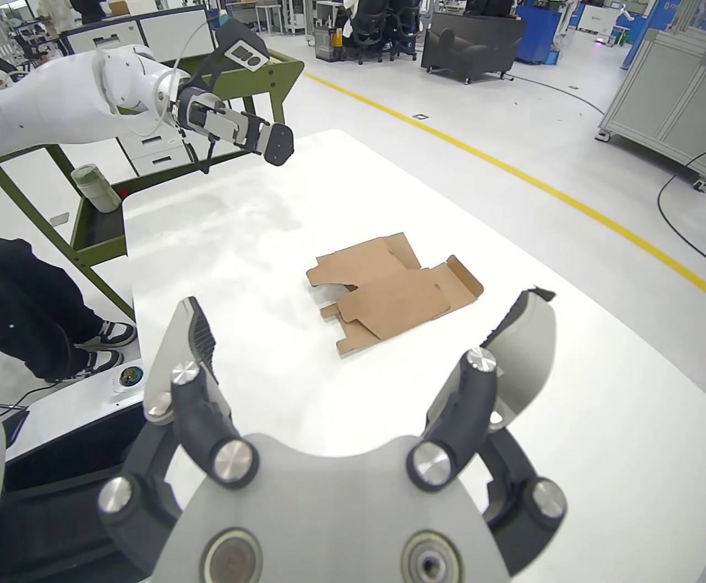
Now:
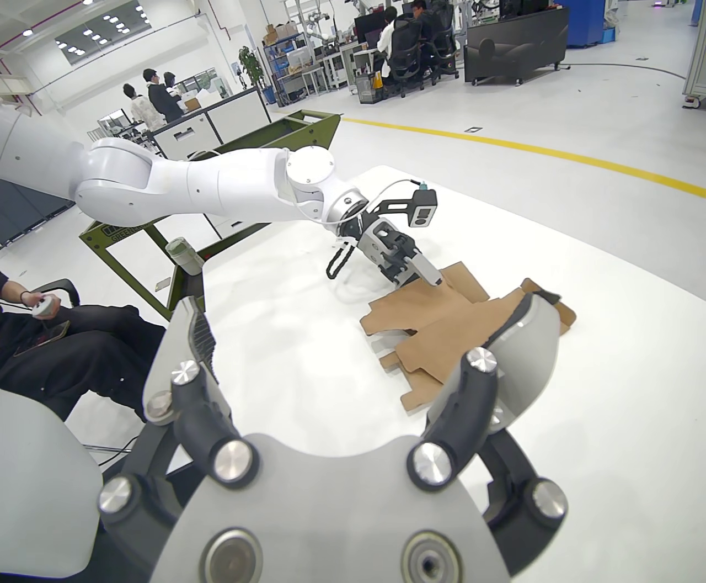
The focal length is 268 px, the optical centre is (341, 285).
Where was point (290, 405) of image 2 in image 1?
[227, 350]
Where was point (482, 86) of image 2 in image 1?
[435, 75]
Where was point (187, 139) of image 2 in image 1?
[108, 49]
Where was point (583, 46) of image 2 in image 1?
[528, 62]
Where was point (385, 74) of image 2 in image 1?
[346, 33]
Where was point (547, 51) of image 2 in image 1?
[498, 57]
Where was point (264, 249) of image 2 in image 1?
[199, 191]
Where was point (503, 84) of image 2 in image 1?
[453, 79]
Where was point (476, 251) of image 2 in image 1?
[414, 226]
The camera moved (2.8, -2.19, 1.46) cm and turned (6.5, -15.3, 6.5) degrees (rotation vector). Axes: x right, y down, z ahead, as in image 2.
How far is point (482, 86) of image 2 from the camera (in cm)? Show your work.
Same point in image 1: (435, 75)
Lens distortion: too large to triangulate
Estimated depth ≈ 337.3 cm
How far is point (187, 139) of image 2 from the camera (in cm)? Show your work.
Same point in image 1: (108, 49)
Lens distortion: too large to triangulate
Estimated depth ≈ 130.5 cm
